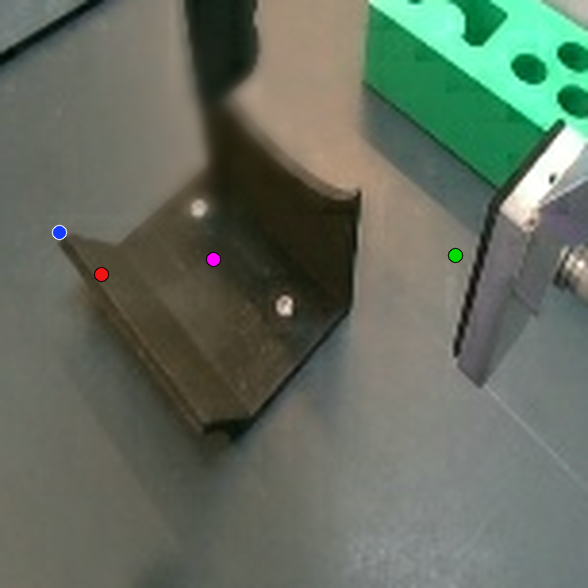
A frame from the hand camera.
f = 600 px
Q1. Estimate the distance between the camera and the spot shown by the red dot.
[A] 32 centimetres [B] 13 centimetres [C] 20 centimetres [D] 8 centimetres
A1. A

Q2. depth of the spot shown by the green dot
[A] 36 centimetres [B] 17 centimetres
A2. A

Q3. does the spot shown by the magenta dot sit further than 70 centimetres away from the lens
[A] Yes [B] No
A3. B

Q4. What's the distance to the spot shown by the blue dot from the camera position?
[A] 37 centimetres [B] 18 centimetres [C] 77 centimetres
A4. A

